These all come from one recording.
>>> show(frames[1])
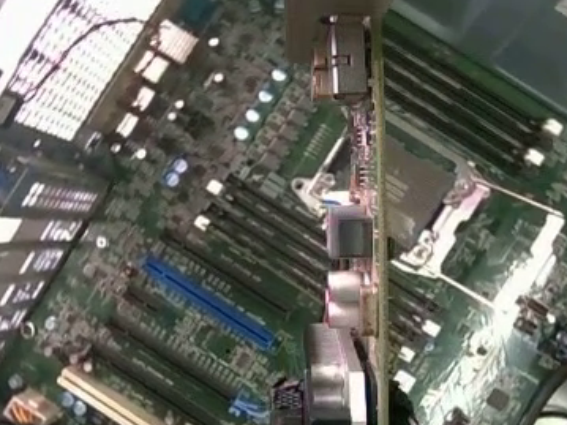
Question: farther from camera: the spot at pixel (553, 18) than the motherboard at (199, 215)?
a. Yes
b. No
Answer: b. No

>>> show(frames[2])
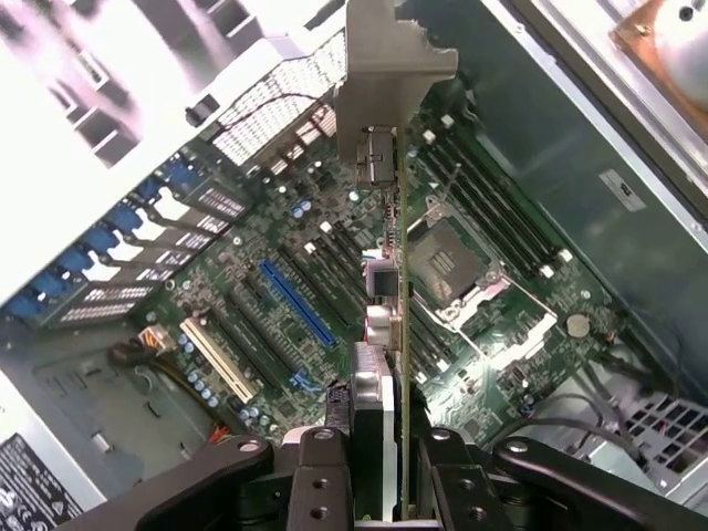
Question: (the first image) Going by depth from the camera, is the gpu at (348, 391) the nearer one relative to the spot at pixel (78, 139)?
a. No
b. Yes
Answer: b. Yes

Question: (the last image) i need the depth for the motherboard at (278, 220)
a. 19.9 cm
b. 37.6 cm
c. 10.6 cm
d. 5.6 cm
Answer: b. 37.6 cm

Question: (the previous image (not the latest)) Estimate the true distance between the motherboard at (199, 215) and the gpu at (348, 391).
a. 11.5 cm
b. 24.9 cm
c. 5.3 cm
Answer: b. 24.9 cm

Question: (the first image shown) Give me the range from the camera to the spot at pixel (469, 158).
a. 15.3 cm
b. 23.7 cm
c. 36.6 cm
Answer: c. 36.6 cm

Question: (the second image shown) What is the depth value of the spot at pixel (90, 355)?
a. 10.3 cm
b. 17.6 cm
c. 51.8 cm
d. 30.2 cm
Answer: d. 30.2 cm

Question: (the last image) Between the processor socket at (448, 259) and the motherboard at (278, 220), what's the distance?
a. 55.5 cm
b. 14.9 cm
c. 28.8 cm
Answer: b. 14.9 cm

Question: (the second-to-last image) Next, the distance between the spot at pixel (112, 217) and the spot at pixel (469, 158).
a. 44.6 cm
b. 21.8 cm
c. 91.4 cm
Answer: b. 21.8 cm

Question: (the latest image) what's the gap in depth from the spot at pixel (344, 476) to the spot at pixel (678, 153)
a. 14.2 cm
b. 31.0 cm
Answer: b. 31.0 cm

